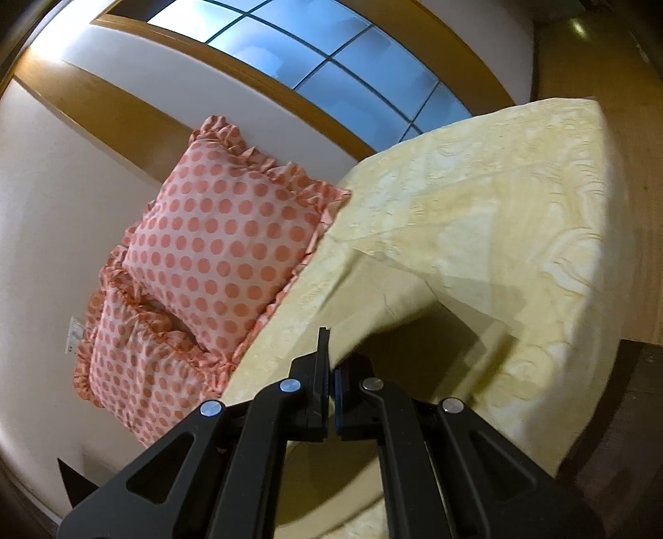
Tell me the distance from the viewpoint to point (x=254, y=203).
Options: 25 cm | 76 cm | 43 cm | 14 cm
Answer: 43 cm
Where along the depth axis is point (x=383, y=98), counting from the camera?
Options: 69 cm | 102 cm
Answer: 102 cm
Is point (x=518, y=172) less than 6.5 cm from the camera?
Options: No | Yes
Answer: No
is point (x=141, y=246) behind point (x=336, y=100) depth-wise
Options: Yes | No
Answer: No
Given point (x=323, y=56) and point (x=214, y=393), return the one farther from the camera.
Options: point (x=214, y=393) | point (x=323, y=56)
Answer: point (x=323, y=56)
